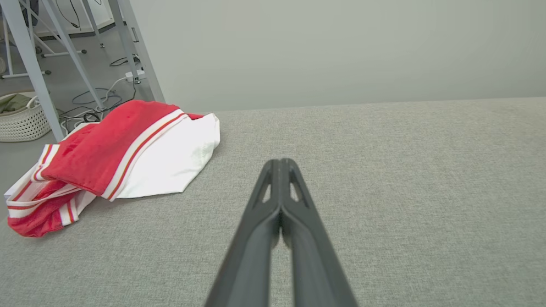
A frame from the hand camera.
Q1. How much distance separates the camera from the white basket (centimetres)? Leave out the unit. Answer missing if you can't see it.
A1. 106.1

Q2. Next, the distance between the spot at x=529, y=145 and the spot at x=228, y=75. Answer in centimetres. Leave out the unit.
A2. 59.7

